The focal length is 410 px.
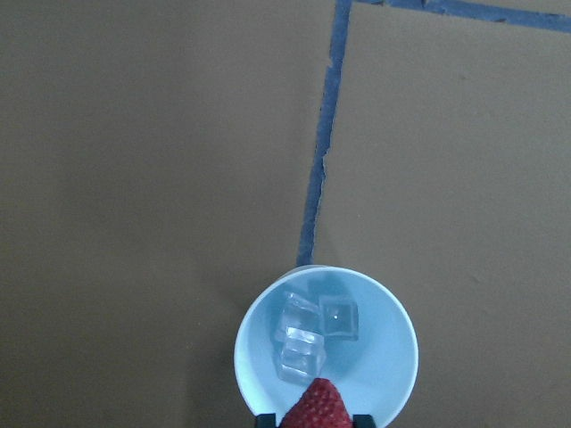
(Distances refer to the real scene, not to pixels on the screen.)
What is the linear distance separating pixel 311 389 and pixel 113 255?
0.162 metres

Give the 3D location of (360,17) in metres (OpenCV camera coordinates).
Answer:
(0.046, -0.122, 0.254)

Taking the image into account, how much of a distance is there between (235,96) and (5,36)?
5.81 inches

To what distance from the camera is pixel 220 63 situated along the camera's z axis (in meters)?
0.255

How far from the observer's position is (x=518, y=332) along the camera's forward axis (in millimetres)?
259

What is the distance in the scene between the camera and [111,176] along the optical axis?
257mm

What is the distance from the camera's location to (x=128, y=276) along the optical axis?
0.850 feet

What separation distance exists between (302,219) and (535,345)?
0.546 ft

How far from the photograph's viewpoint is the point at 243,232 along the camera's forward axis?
0.846 ft

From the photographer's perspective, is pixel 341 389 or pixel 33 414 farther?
pixel 33 414

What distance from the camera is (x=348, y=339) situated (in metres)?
0.243

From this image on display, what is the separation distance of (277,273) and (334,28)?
15.5 centimetres

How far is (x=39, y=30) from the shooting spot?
0.255 metres

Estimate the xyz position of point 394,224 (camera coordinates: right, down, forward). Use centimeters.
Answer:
(6.8, 0.5, 25.7)

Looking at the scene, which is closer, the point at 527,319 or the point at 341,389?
the point at 341,389

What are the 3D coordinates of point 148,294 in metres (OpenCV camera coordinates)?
(-0.086, 0.049, 0.259)

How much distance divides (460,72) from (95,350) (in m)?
0.285

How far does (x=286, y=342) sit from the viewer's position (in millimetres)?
242

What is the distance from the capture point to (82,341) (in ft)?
0.853

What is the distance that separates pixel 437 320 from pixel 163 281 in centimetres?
17.3
